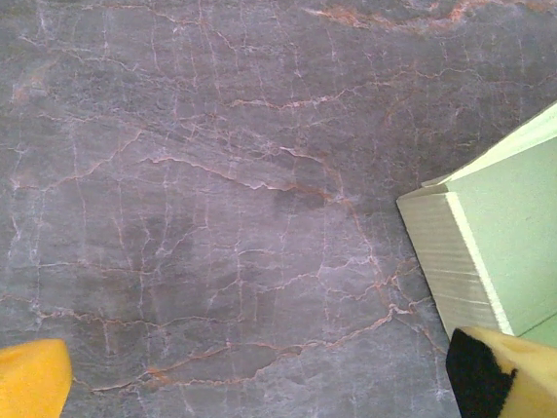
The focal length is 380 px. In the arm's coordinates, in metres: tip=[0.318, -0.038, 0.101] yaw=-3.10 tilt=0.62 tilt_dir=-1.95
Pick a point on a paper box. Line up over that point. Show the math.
Paper box: at (487, 224)
Spot straight below the gripper: (205, 300)
Offset right in the picture ≈ 0.160 m
Offset up in the picture ≈ 0.034 m
Picture right, in the arm's axes = (cos(yaw), sin(yaw)) = (cos(-3.10), sin(-3.10)) = (-0.999, -0.042)
Picture up, in the arm's axes = (-sin(yaw), cos(yaw)) = (0.042, -0.999)
Move = offset right × picture right + offset up × picture up = 0.160 × (-0.999, -0.042) + 0.034 × (0.042, -0.999) = (-0.158, -0.041) m
Target = tip + move = (0.318, -0.038) + (-0.158, -0.041) = (0.160, -0.079) m
Distance to move = √((-0.158)² + (-0.041)²) = 0.163 m
Lined up already (within 0.02 m)? 0.163 ≥ 0.02, so no
